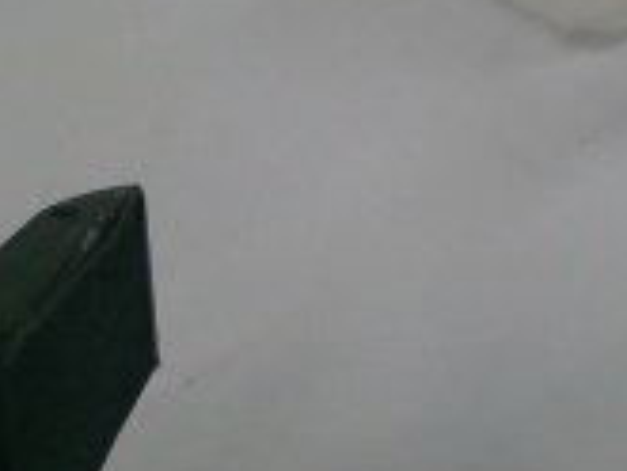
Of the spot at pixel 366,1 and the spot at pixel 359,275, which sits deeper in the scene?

the spot at pixel 366,1

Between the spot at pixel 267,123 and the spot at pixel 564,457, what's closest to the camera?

the spot at pixel 564,457

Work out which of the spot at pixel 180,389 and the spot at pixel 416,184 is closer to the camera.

the spot at pixel 180,389

